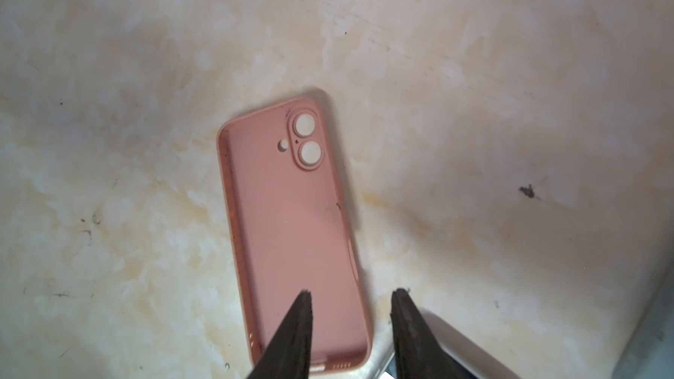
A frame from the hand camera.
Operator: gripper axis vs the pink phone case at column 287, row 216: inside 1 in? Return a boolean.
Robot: false
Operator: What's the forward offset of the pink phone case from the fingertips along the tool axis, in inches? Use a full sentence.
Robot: Projected onto the approach axis, the distance from the fingertips to the pink phone case comes to 2.7 in.
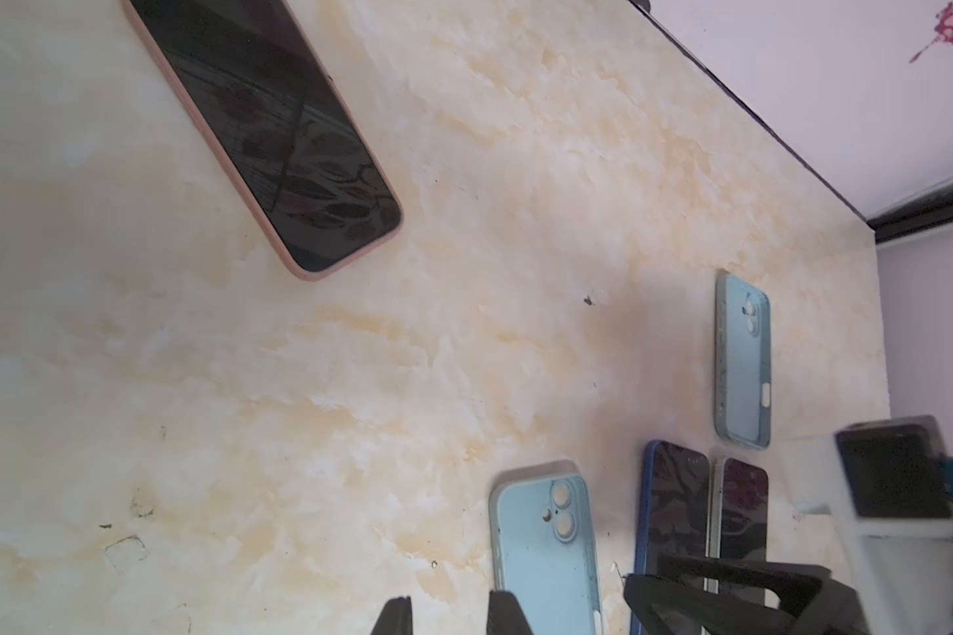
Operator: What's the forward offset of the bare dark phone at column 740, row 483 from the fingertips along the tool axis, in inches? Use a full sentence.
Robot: Projected onto the approach axis, the distance from the fingertips to the bare dark phone at column 740, row 483 comes to 9.4 in.
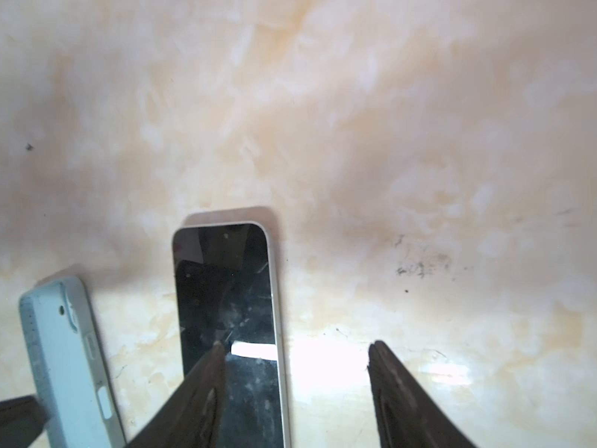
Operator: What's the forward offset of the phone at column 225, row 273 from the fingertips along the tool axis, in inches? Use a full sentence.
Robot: Projected onto the approach axis, the distance from the fingertips to the phone at column 225, row 273 comes to 2.5 in.
